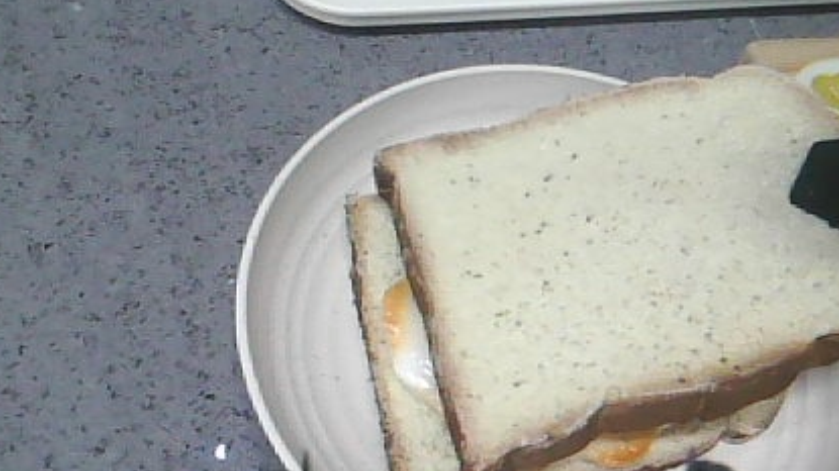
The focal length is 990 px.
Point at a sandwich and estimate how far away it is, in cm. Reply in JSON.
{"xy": [599, 292], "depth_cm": 27.5}
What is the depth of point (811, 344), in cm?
27.7
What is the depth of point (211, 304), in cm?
31.4
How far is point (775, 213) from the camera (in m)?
0.294
